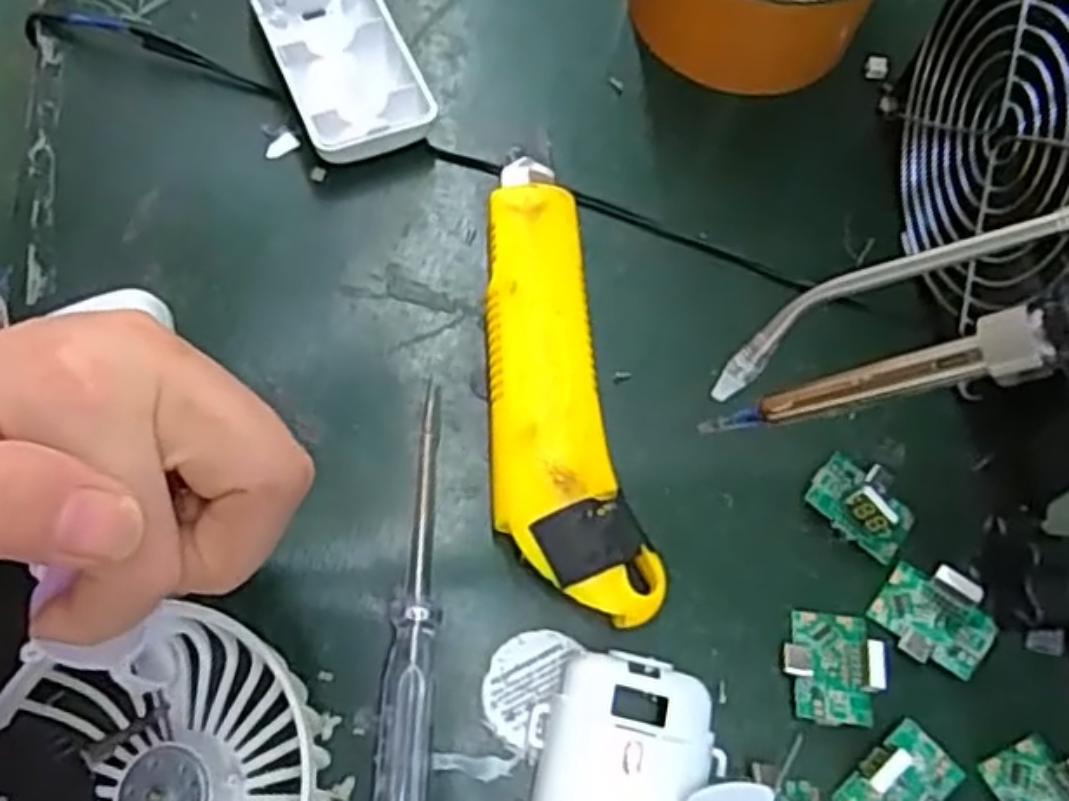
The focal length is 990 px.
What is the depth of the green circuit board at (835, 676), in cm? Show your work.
Edge pixels: (834, 613), (834, 727)
Physical size across the view ≈ 3.2 cm
Size in the image = 727 − 613 = 114 px
Distance = focal length × physical size / size in the image = 990 × 3.2 / 114 = 27.8 cm
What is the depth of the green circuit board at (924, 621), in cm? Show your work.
Edge pixels: (881, 587), (987, 658)
Physical size across the view ≈ 3.6 cm
Size in the image = √((987 − 881)² + (658 − 587)²) = 128 px
Distance = focal length × physical size / size in the image = 990 × 3.6 / 128 = 27.8 cm
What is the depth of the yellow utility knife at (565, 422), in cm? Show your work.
Edge pixels: (505, 167), (615, 627)
Physical size across the view ≈ 14.7 cm
Size in the image = √((615 − 505)² + (627 − 167)²) = 473 px
Distance = focal length × physical size / size in the image = 990 × 14.7 / 473 = 30.8 cm
